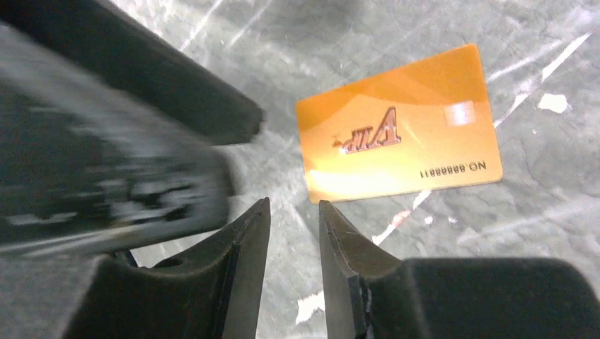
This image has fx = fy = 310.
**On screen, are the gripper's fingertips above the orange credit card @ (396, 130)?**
No

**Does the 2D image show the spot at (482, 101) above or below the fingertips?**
Above

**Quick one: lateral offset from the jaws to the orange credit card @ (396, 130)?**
0.046m to the right

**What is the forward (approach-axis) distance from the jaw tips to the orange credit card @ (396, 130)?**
Around 0.018m

